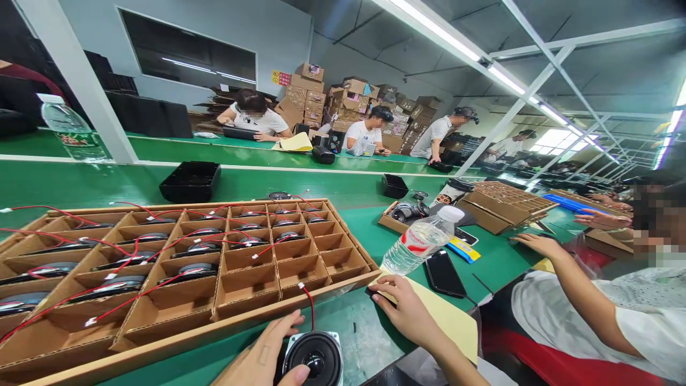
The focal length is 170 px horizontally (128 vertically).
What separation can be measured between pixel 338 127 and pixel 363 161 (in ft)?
10.460

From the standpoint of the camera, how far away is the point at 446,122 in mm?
2174

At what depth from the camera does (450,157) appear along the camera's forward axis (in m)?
2.448

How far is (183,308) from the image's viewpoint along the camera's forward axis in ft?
0.772

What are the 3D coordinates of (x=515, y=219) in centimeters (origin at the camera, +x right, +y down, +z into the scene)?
(64.0, 12.7, 61.5)

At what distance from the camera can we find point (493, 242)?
23.87 inches

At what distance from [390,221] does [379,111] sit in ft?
5.910

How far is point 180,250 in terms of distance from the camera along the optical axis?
28.9 cm

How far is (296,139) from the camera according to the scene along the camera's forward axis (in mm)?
1262

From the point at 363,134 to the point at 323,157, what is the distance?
1.256 m

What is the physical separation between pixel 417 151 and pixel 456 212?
272.9cm

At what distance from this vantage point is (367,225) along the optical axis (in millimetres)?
536

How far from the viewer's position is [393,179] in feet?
2.871

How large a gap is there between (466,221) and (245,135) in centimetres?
156.9

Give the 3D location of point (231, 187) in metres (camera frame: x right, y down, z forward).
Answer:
(-0.437, -0.027, 0.657)

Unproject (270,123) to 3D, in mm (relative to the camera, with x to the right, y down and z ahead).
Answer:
(-598, -776, 1391)

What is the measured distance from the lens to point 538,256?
1.960ft
